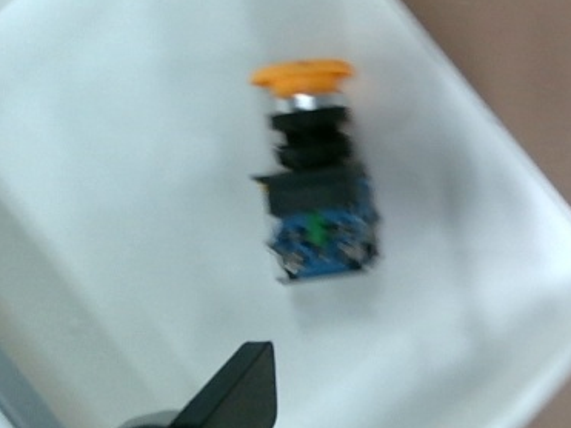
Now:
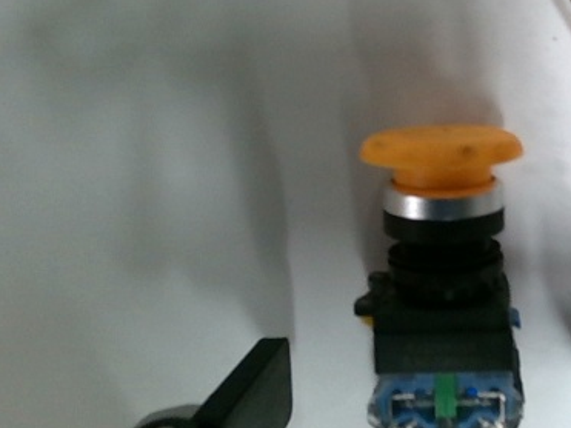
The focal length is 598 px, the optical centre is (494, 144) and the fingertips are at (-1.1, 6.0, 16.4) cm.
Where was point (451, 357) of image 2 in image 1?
[318, 201]
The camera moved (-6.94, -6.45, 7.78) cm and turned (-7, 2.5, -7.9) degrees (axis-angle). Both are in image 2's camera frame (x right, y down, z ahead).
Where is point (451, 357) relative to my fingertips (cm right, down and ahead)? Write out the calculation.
In image 1: (318, 201)
Lens distortion: small
With the camera's turn undone = (318, 201) rotated by (7, -2.5, 7.9) degrees = (288, 101)
Disparity in y = 101 − 357 = -256 px
Pixels from centre = 101 − 144 = -43 px
Depth = (focal length × move down − pixels from centre × move ahead) ÷ disparity = (598 × (-6.45) − (-43) × 7.78) ÷ (-256) = (-3857.1 − (-334.54)) ÷ (-256) = -3522.56 ÷ (-256) = 13.8 cm
Right of the camera = (x − centre x) × depth ÷ focal length = (451 − 494) × 13.8 ÷ 598 = -1.0 cm
Down from the camera = (y − centre y) × depth ÷ focal length = (357 − 144) × 13.8 ÷ 598 = 4.9 cm
Offset = (right, down, depth) − fingertips = (-1.0, 4.9, 13.8) − (-1.1, 6.0, 16.4) = (0.1, -1.1, -2.6) cm
Between the fingers? maybe
